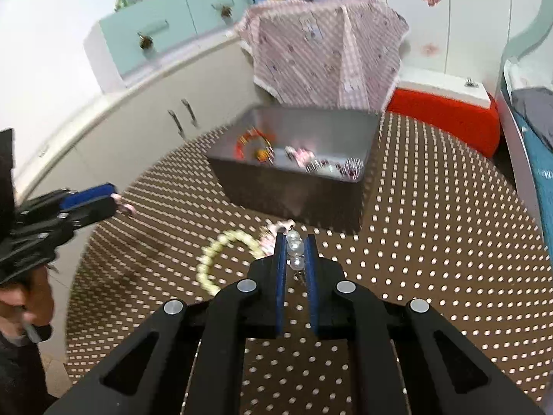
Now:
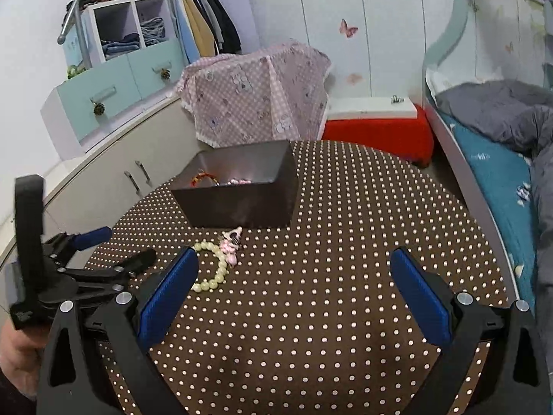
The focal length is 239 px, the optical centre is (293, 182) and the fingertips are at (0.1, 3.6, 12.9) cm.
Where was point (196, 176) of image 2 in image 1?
[245, 136]
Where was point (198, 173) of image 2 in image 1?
[248, 132]
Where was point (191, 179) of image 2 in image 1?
[238, 139]
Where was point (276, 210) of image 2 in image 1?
[344, 207]
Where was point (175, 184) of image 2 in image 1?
[216, 146]
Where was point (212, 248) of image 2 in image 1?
[249, 243]
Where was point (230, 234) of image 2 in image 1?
[277, 228]
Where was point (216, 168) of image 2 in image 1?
[271, 128]
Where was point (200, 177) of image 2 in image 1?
[250, 138]
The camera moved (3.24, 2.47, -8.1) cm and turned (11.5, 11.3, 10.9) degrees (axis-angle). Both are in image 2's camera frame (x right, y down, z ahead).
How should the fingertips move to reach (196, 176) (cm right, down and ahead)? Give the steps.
In image 1: (245, 136)
Lens distortion: small
Without the rotation = (245, 136) rotated by (-11.5, -11.3, -10.9) degrees = (191, 198)
Disparity in y = 198 − 176 = 22 px
Pixels from centre = 198 − 182 = 16 px
Depth = (focal length × move down − pixels from centre × move ahead) / disparity = (239 × 2.47 − 16 × (-8.1)) / 22 = (590.33 − (-129.6)) / 22 = 719.93 / 22 = 32.7 cm
Right of the camera ≈ -14.0 cm
Down from the camera ≈ -0.8 cm
Offset = (right, down, depth) − fingertips = (-14.0, -0.8, 32.7) − (0.1, 3.6, 12.9) = (-14.1, -4.4, 19.8) cm
If I closed now, would that point be between the fingertips? no
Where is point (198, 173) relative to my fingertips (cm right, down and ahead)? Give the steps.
In image 1: (248, 132)
Lens distortion: small
Without the rotation = (248, 132) rotated by (-11.5, -11.3, -10.9) degrees = (193, 193)
Disparity in y = 193 − 173 = 20 px
Pixels from centre = 193 − 182 = 11 px
Depth = (focal length × move down − pixels from centre × move ahead) / disparity = (239 × 2.47 − 11 × (-8.1)) / 20 = (590.33 − (-89.1)) / 20 = 679.43 / 20 = 34.0 cm
Right of the camera ≈ -14.3 cm
Down from the camera ≈ -1.3 cm
Offset = (right, down, depth) − fingertips = (-14.3, -1.3, 34.0) − (0.1, 3.6, 12.9) = (-14.4, -4.9, 21.1) cm
If I closed now, would that point be between the fingertips? no
